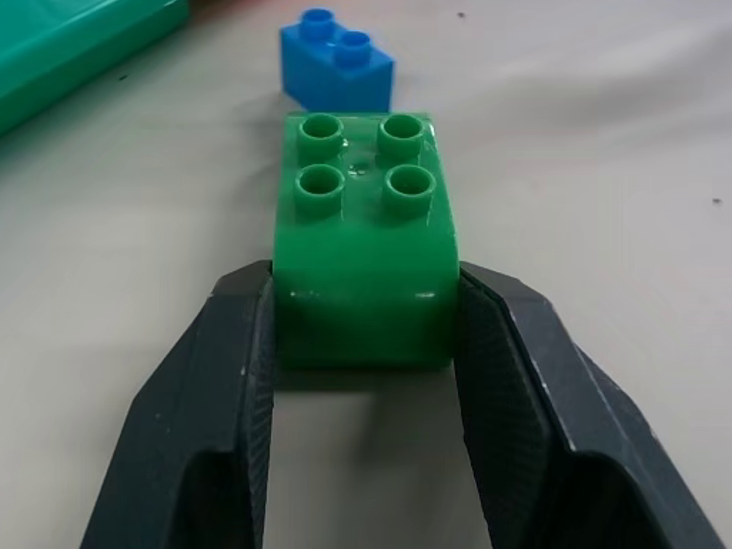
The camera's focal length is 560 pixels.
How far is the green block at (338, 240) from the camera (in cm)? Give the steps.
Real size: about 3.2 cm
Endpoints: (274, 240), (457, 240)
Apparent size = 457 - 274 = 183 px
Distance from the camera = focal length * real size / apparent size = 560 * 3.2 / 183 = 9.8 cm
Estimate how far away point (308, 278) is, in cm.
9.4
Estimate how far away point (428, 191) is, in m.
0.10
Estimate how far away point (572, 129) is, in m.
0.15
